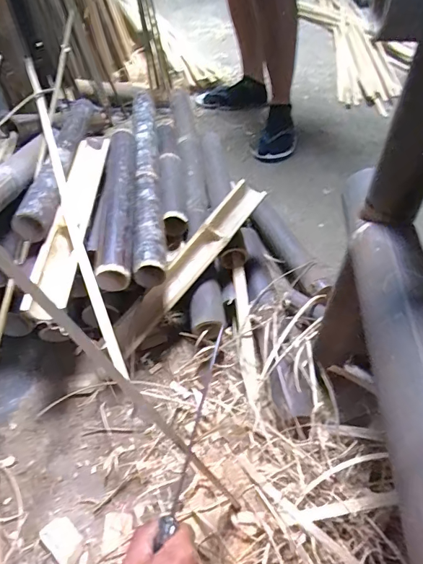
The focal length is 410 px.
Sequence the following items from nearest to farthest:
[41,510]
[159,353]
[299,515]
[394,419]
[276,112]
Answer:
[394,419] < [299,515] < [41,510] < [159,353] < [276,112]

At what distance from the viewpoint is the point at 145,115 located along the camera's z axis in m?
1.100

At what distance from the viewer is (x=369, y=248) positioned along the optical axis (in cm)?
47.6

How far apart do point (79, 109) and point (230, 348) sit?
72.7 centimetres

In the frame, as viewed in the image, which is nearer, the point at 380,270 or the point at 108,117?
the point at 380,270

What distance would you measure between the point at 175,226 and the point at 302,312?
327mm

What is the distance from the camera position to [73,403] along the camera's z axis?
2.378 ft

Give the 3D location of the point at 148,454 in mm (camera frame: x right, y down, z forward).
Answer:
(-103, 282, 664)

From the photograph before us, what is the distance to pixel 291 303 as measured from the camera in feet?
2.701

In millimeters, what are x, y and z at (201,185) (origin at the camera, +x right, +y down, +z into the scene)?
(-24, -240, 1016)

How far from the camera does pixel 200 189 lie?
3.311ft

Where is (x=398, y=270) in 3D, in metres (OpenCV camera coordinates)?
(0.198, -0.013, 0.433)

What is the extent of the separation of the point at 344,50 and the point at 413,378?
1.916 metres

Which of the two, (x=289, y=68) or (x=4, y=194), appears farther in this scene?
(x=289, y=68)

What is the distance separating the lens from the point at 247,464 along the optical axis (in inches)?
24.30

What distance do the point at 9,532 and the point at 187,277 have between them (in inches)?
19.21

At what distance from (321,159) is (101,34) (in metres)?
1.123

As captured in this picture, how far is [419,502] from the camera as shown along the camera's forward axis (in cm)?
29.7

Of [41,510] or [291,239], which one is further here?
[291,239]

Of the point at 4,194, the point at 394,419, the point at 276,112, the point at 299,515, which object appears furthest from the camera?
the point at 276,112

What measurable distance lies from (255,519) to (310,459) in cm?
11.8

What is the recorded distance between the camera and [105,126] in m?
1.386

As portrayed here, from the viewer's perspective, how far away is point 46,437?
2.252ft
